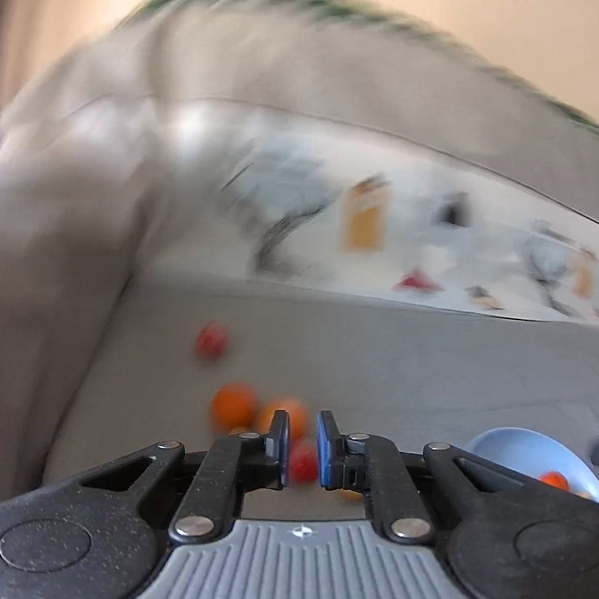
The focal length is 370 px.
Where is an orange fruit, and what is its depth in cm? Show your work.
Location: (234, 405)
Edge pixels: (210, 412), (257, 399)
Size in the image = sqrt((257 - 210)^2 + (412 - 399)^2) = 49 px
Real size: about 4.0 cm
Distance from the camera = focal length * real size / size in the image = 370 * 4.0 / 49 = 30.2 cm
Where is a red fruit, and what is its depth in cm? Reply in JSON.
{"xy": [303, 470], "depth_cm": 26.7}
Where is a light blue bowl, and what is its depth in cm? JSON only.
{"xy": [528, 452], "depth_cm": 32.2}
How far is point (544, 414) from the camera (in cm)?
40.0
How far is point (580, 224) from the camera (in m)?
0.66
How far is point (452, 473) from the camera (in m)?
0.08
